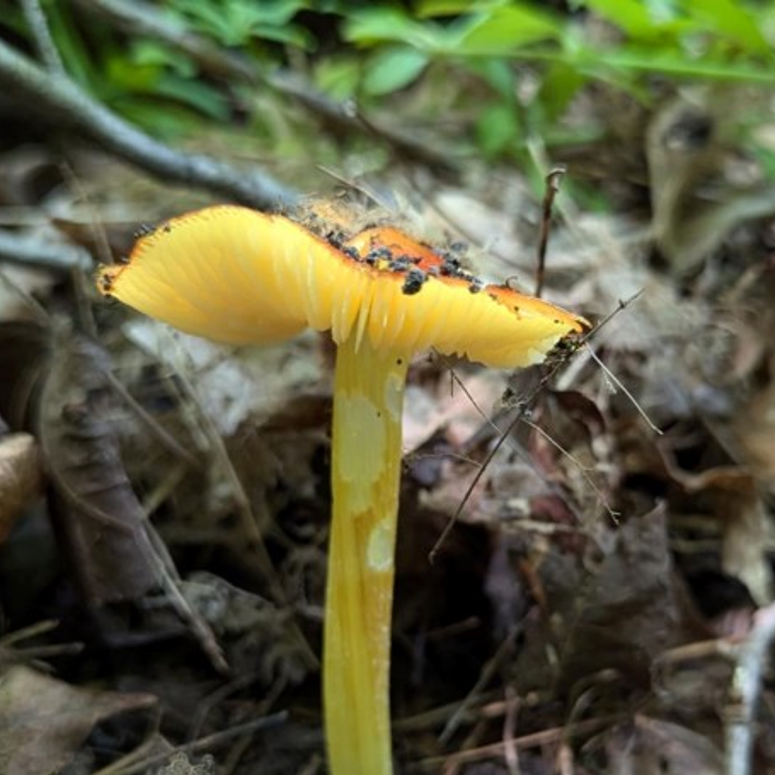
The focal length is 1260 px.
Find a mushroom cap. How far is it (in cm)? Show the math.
Location: (329, 290)
Endpoints: (101, 269), (588, 327)
Size in pixels = √((588 - 101)² + (327 - 269)²) = 490 px
True size ≈ 5.2 cm
Depth = focal length × true size / size in pixels = 1260 × 5.2 / 490 = 13.4 cm
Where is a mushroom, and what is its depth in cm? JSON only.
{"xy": [368, 416], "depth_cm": 14.9}
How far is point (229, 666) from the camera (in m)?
0.185
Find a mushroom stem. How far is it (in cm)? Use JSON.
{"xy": [365, 625], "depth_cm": 15.5}
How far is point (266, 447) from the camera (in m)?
0.202
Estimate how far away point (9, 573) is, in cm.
18.4
